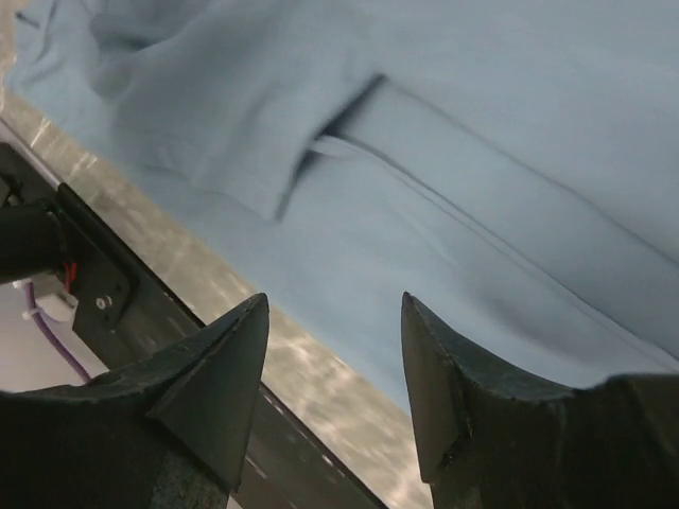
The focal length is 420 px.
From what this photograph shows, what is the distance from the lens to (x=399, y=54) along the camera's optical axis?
0.216 metres

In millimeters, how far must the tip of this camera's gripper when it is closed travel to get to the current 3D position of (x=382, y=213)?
105

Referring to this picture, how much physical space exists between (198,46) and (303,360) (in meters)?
0.222

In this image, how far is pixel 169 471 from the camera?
69 mm

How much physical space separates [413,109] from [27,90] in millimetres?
345

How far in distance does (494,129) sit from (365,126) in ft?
0.228

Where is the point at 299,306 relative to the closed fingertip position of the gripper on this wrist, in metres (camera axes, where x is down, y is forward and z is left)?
(0.019, 0.137, 0.028)

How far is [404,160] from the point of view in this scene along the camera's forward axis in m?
0.229

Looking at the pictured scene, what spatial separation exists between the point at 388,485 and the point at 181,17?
34.6cm

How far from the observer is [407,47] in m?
0.213

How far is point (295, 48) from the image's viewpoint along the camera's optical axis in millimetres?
239

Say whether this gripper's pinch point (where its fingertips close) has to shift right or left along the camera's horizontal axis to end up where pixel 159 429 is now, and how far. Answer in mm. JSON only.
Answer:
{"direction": "left", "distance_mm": 24}

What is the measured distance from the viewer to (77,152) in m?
0.347

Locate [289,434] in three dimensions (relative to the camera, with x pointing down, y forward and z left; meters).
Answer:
(0.140, 0.320, 0.045)

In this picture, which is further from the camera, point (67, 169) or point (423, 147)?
point (67, 169)

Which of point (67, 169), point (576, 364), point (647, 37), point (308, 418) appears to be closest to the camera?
point (647, 37)

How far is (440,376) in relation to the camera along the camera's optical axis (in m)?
0.081

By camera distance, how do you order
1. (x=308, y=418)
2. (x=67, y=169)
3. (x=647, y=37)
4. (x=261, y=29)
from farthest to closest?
(x=67, y=169), (x=308, y=418), (x=261, y=29), (x=647, y=37)

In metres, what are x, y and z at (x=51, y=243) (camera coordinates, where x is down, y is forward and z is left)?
(-0.008, 0.353, 0.253)

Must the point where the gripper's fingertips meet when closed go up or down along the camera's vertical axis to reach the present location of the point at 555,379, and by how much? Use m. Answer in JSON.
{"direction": "down", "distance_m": 0.050}

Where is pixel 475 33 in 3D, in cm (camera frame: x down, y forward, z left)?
(-10.5, 19.8, -6.1)

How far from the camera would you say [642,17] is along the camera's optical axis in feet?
0.560

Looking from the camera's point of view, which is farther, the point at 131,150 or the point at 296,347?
the point at 131,150

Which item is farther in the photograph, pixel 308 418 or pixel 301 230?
pixel 308 418

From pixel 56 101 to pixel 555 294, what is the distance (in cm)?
39.9

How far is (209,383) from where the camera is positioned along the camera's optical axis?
3.41 inches
